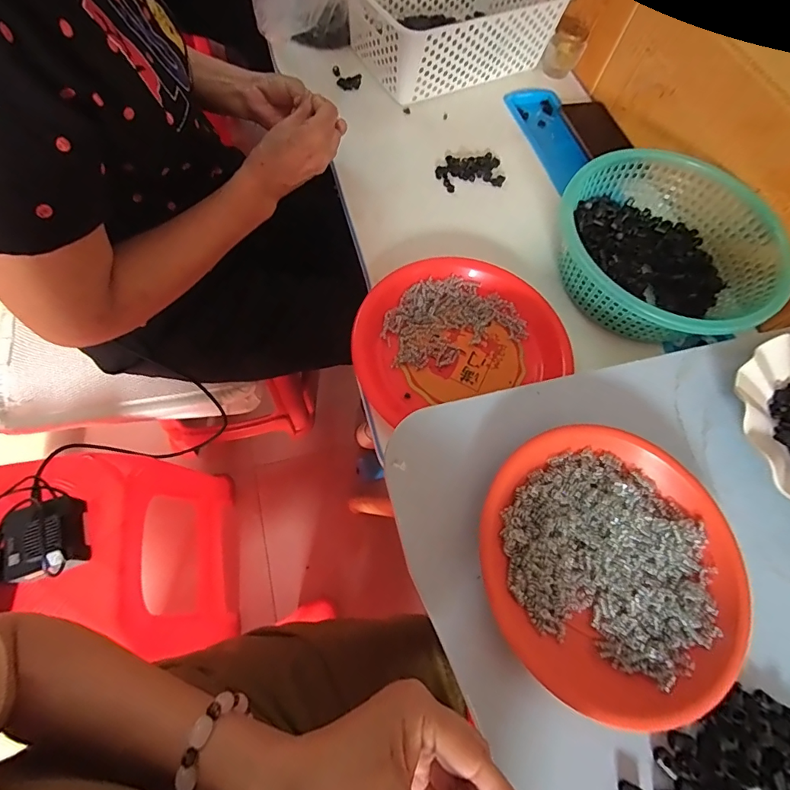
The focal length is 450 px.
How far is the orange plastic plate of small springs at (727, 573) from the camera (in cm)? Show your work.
Opposite edges: (614, 428), (616, 730)
Physical size ≈ 22.9 cm
Size in pixels = √((616 − 614)² + (730 − 428)²) = 302 px
Distance = focal length × physical size ÷ size in pixels = 450 × 22.9 ÷ 302 = 34.1 cm
